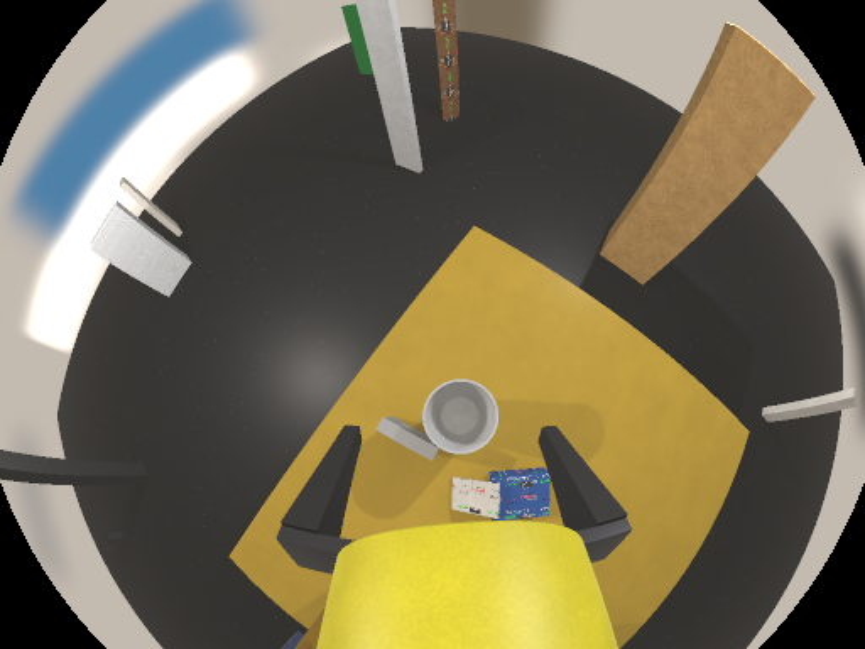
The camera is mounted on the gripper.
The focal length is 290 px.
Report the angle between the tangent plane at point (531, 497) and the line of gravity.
roughly 90°

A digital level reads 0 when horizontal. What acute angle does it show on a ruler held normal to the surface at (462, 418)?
roughly 90°

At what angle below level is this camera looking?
roughly 72°

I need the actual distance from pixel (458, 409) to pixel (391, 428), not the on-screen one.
roughly 0.114 metres

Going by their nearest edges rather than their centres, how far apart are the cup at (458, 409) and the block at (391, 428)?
roughly 0.010 metres

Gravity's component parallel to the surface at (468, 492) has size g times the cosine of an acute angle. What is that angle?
roughly 52°

